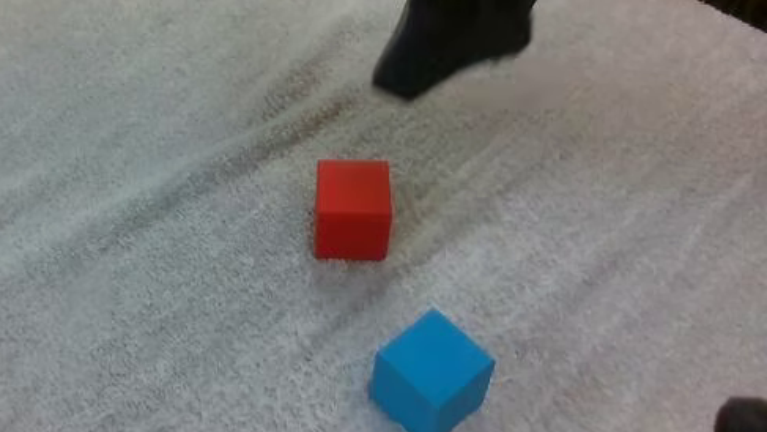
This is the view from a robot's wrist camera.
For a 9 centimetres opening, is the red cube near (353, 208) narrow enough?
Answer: Yes.
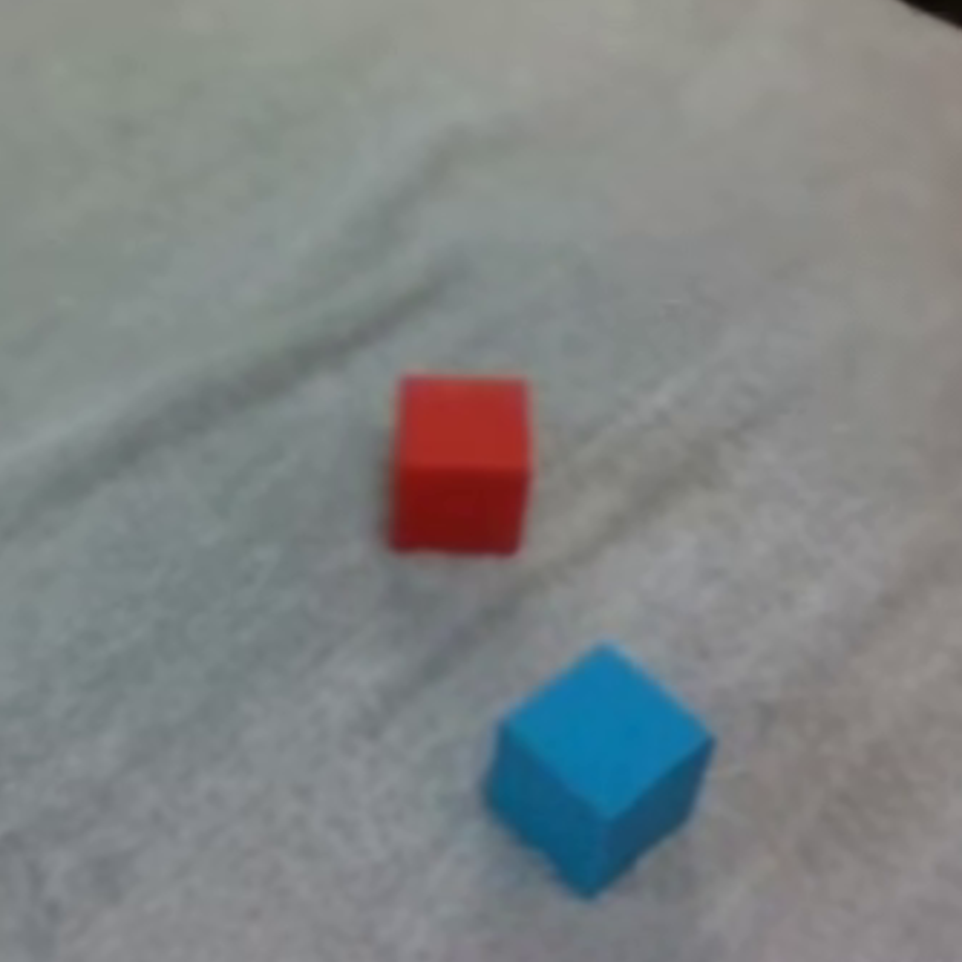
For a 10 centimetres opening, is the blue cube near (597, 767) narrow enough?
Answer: Yes.
